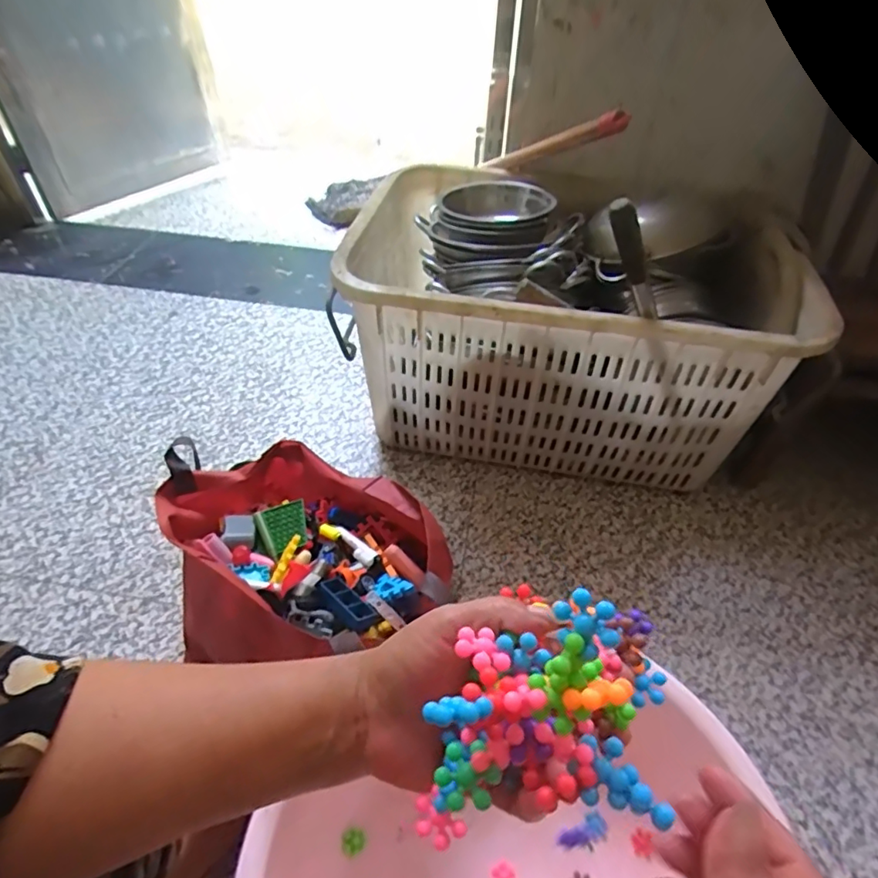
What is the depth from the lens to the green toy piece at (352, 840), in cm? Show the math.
Edge pixels: (352, 826), (352, 858)
Real size across the view ~ 3.5 cm
Size in the image = 858 - 826 = 32 px
Focal length ~ 550 px
Depth = focal length * real size / size in the image = 550 * 3.5 / 32 = 60.2 cm
